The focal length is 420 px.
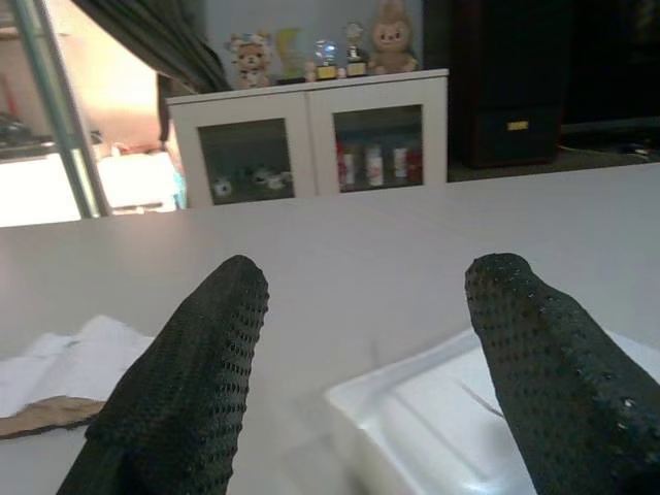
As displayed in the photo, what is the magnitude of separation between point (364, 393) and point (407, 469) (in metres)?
0.043

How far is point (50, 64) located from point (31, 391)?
125.4 centimetres

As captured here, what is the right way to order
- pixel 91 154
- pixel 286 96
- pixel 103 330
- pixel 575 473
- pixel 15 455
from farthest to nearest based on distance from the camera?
pixel 91 154, pixel 286 96, pixel 103 330, pixel 15 455, pixel 575 473

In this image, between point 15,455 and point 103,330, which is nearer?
point 15,455

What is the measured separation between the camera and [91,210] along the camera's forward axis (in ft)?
4.368

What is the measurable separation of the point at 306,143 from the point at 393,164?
0.779ft

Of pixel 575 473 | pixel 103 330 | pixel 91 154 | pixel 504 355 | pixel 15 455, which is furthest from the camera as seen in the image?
pixel 91 154

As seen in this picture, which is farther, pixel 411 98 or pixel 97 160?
pixel 97 160

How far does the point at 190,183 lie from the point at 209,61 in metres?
0.385

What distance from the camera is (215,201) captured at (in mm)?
1060

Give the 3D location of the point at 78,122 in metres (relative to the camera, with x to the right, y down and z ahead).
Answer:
(-0.762, -0.379, 1.235)

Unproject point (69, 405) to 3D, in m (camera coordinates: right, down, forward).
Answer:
(-0.154, 0.092, 0.241)

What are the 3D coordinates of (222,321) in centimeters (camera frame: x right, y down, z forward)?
(-1.9, 1.3, 7.2)

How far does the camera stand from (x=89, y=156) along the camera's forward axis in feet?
4.182

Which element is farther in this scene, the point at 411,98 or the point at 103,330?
the point at 411,98

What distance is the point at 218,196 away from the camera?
1.066m

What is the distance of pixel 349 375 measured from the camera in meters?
0.235

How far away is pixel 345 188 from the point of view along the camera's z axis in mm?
1073

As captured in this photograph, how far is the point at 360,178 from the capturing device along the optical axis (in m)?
1.074

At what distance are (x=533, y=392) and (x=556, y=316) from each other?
15mm

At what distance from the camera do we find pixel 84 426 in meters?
0.228

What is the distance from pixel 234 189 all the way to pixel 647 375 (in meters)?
1.087

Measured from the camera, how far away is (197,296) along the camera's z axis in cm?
8.1
